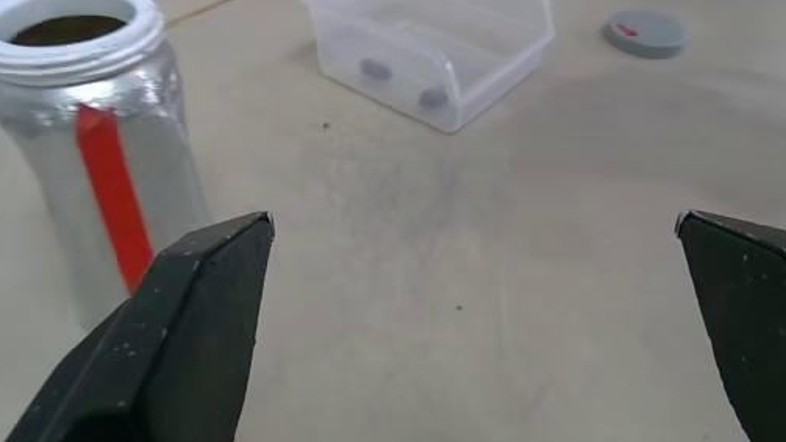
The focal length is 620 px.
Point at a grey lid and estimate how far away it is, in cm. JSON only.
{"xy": [641, 33], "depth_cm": 37.5}
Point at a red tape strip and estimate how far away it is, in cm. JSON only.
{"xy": [99, 142], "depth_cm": 15.5}
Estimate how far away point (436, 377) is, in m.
0.202
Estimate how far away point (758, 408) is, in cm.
7.9
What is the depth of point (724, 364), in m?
0.088
